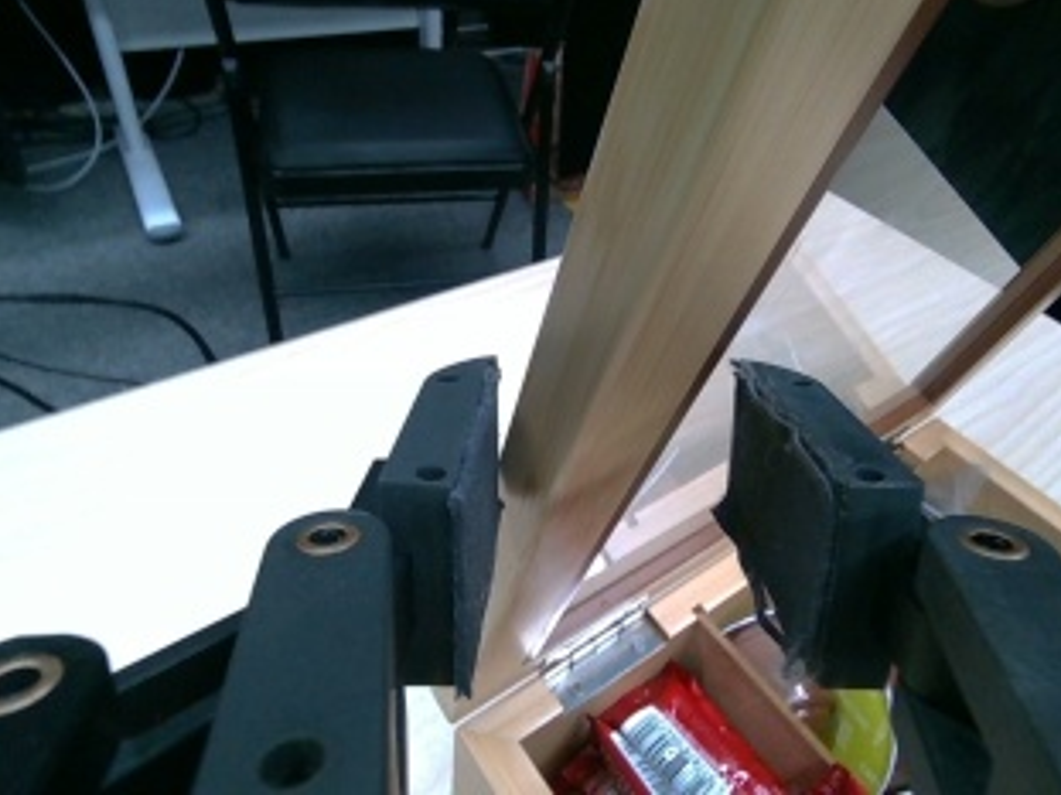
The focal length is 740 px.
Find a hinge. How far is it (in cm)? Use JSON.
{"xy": [595, 660], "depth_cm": 21.1}
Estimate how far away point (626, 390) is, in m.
0.088
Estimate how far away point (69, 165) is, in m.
1.681
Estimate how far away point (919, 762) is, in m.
0.068
